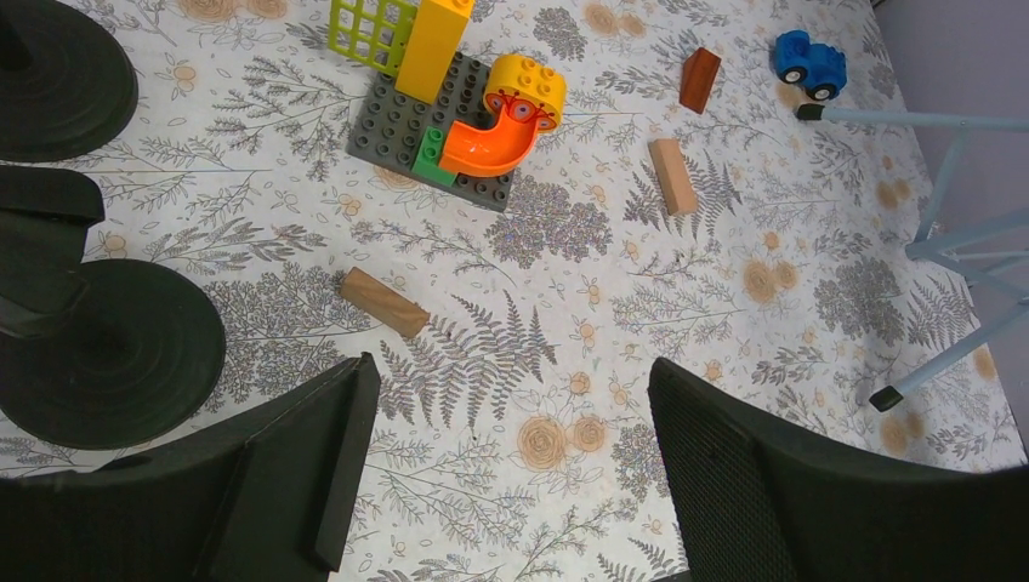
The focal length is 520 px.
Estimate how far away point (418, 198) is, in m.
0.40
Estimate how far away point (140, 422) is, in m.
0.29
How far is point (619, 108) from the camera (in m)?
0.51
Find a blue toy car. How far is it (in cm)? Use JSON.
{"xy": [808, 63], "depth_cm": 61.1}
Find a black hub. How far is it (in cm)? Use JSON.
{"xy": [69, 90], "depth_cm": 31.8}
